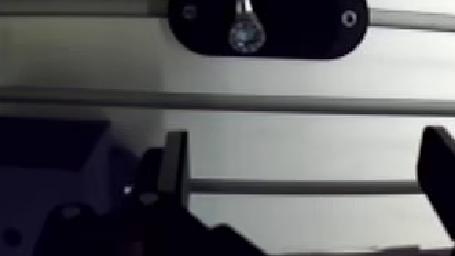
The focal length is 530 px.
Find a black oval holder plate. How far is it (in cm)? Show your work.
Location: (303, 0)
Edge pixels: (168, 10), (368, 18)
Size in the image = sqrt((368 - 168)**2 + (18 - 10)**2) = 200 px
Actual size ~ 10.4 cm
Distance from the camera = focal length * actual size / size in the image = 530 * 10.4 / 200 = 27.6 cm
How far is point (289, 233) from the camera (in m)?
0.307
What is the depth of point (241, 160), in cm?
29.6
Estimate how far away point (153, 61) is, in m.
0.282
